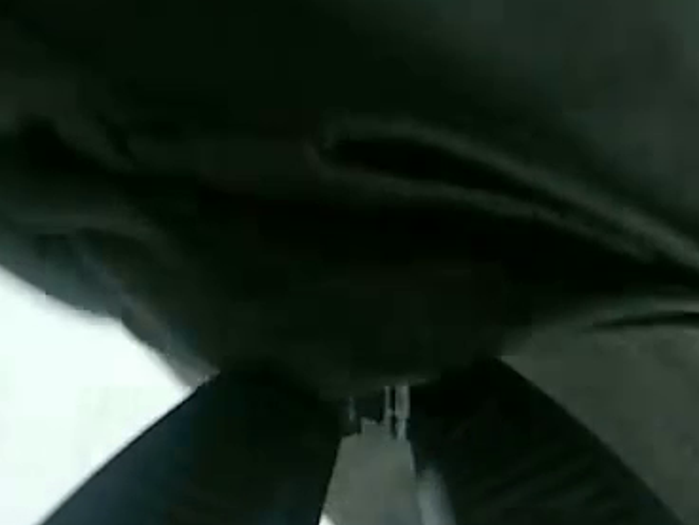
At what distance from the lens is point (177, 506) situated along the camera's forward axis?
0.09m

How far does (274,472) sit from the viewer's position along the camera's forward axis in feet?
0.31

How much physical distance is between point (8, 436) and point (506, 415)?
0.11m

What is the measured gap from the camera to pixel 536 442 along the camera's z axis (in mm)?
99

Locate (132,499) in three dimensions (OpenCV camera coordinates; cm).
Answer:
(-2.1, 2.3, 8.9)

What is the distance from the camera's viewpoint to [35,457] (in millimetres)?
175

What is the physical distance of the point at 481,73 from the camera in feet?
0.38

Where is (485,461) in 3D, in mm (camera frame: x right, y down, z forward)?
(15, 22, 97)

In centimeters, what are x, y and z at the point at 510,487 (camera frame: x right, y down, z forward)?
(1.7, 2.4, 9.2)

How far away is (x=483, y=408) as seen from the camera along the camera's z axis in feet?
0.35

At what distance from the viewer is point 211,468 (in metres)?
0.09

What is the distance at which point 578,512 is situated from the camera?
0.09m

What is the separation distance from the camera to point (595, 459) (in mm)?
94
